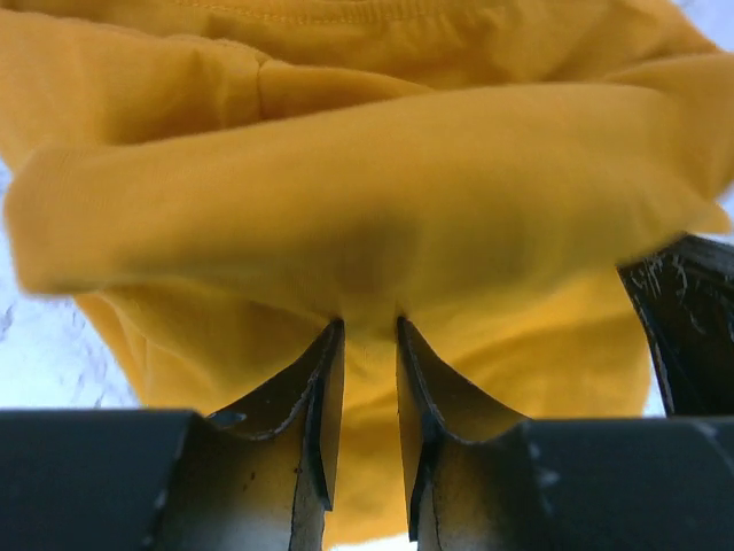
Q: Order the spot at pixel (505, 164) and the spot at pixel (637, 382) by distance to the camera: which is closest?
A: The spot at pixel (505, 164), it seems.
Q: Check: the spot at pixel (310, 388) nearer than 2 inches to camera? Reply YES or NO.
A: NO.
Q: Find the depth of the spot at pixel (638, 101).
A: Somewhere near 4.6 inches.
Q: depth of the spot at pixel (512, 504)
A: Close to 1.7 inches.
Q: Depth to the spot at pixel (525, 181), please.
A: The depth is 4.2 inches.
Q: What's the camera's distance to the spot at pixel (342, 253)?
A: The spot at pixel (342, 253) sits about 4.4 inches away.
